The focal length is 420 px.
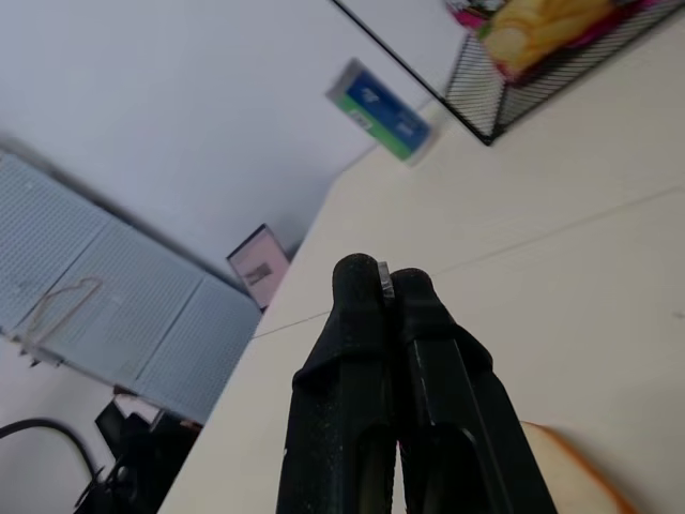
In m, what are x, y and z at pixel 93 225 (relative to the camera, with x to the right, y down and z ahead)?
(-0.835, -0.109, 1.421)

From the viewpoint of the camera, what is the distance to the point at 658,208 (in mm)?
221

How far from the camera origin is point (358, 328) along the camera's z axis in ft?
0.237

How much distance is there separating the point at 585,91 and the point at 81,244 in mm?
1494

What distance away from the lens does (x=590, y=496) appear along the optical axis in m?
0.155

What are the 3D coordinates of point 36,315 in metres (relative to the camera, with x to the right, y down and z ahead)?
(-0.940, 0.179, 1.297)

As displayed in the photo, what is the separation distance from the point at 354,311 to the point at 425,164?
0.502 meters

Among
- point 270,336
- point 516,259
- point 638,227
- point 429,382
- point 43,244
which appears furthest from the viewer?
point 43,244

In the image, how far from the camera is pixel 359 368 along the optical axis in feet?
0.208

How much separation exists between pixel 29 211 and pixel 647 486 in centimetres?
163.7

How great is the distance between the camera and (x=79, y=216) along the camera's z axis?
1406 mm

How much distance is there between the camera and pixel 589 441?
17.5cm

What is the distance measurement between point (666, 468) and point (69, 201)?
1.633m

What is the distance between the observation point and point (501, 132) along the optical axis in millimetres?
415

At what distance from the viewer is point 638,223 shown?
8.90 inches

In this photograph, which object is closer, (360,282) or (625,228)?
(360,282)

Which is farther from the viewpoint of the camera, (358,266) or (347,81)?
(347,81)

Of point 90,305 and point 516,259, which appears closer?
point 516,259

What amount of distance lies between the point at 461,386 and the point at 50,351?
1.558 meters

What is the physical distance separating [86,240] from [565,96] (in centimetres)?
147.3

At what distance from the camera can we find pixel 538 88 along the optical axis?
406 mm

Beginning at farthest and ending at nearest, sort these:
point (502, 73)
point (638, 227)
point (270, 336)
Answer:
point (270, 336), point (502, 73), point (638, 227)

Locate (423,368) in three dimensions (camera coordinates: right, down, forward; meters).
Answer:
(0.012, 0.017, 0.063)
